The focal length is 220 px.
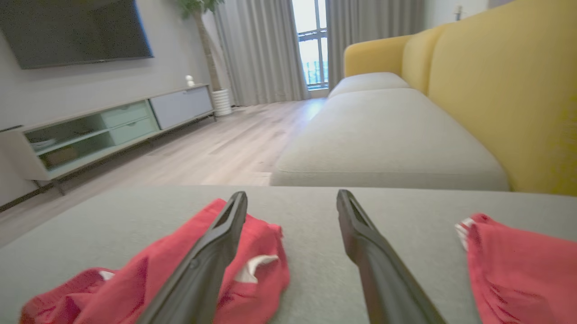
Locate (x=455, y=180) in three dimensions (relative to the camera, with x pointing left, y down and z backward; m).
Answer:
(-0.352, 0.001, -0.464)

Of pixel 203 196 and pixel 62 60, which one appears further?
pixel 62 60

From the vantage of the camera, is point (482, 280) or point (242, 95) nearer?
point (482, 280)

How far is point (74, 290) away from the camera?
224 mm

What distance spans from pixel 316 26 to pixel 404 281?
396.4 centimetres

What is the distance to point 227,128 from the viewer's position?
2.622 meters

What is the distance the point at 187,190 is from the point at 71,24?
7.705ft

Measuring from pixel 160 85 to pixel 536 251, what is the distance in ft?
10.439

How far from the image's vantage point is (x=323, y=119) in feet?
2.925

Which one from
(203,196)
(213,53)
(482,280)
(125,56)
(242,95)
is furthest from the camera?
(242,95)

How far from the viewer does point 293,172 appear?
0.585m

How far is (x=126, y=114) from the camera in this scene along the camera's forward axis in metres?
1.923

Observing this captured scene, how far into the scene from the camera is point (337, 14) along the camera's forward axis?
295.1 centimetres

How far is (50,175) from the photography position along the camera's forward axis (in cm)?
146.7

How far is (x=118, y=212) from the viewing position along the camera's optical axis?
434 mm

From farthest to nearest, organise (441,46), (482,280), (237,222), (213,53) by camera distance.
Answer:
(213,53) > (441,46) > (482,280) > (237,222)

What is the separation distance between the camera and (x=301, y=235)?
0.942 feet

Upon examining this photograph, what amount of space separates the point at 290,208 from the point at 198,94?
2.818m

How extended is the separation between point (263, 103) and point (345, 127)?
334.2 centimetres

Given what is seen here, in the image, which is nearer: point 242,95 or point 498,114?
point 498,114

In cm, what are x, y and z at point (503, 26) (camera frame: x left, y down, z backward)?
(-56.1, -40.2, -54.5)

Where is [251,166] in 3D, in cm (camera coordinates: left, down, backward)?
(25.4, -8.8, -148.8)

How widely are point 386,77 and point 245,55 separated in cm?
256.8
